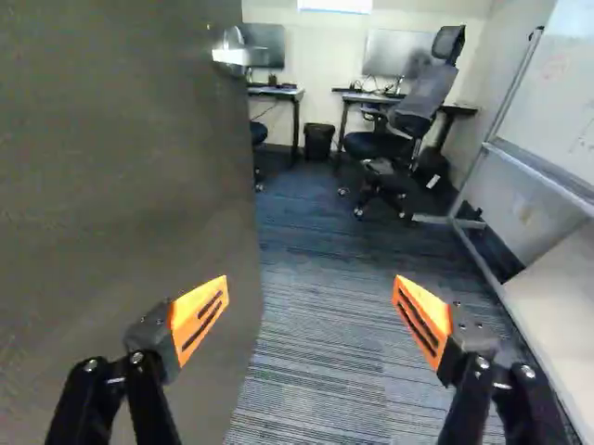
[request] From the camera, how far is the bin near x=318, y=140? Tell me briefly.
[reply] Maybe 2.60 meters.
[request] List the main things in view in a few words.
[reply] door, handle, desks, monitors, chairs, bin, whiteboard, gripper fingers
[request] Distance from camera to the door near x=120, y=185: does it exceed 0.1 meters?
[reply] yes
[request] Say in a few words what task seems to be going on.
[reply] going through an open door
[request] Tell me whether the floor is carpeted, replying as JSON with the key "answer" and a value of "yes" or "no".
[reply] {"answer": "yes"}
